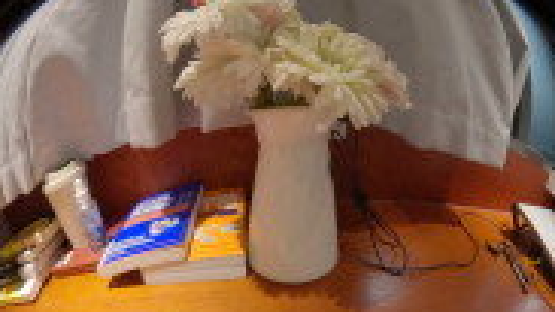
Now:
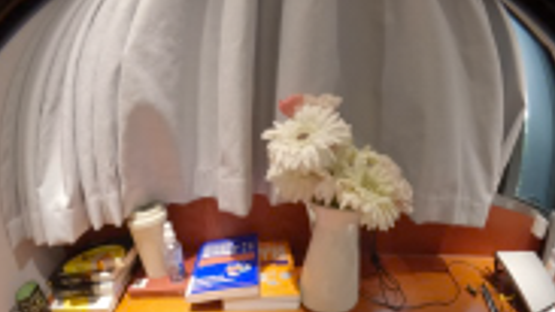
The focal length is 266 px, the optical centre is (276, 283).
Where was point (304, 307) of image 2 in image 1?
[254, 273]
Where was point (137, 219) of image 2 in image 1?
[49, 181]
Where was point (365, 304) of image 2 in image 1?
[349, 266]
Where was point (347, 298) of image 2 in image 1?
[318, 256]
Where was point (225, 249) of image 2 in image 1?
[158, 204]
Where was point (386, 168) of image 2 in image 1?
[356, 42]
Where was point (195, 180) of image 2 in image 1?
[117, 124]
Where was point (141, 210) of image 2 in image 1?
[53, 170]
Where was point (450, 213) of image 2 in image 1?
[462, 141]
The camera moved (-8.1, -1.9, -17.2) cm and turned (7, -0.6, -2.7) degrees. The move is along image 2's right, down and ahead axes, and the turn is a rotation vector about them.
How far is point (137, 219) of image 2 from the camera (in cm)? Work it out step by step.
Match in image 1: (49, 181)
Lens distortion: too large to triangulate
Estimated depth ≈ 47.9 cm
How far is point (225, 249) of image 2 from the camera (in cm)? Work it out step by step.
Match in image 1: (158, 204)
Lens distortion: too large to triangulate
Estimated depth ≈ 61.7 cm
